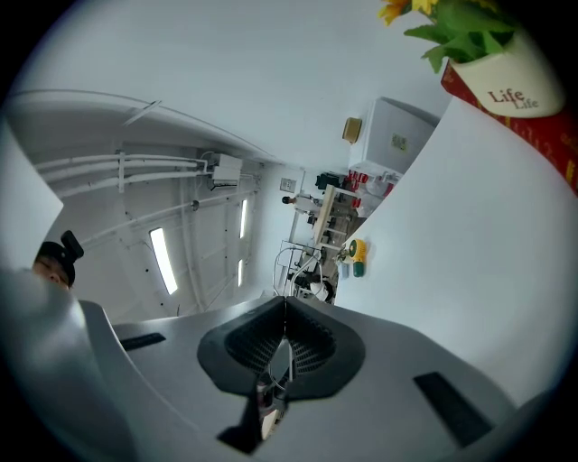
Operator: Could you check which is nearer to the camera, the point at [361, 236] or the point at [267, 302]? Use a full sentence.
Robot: Out of the point at [361, 236] and the point at [267, 302], closest to the camera is the point at [267, 302].
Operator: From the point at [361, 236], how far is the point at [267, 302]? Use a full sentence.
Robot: The point at [267, 302] lies at a distance from the point at [361, 236] of about 0.552 m.
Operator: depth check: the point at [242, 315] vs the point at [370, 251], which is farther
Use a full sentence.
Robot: From the camera's viewpoint, the farther of the point at [242, 315] and the point at [370, 251] is the point at [370, 251].
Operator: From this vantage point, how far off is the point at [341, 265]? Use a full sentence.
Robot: The depth at the point at [341, 265] is 0.575 m.
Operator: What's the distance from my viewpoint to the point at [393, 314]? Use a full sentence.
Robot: The distance from the camera to the point at [393, 314] is 0.219 m.
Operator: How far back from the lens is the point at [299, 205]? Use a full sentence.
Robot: In this image, the depth of the point at [299, 205] is roughly 3.398 m.
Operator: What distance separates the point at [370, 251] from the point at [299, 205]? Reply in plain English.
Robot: Straight-line distance, the point at [370, 251] to the point at [299, 205]: 3.053 m.
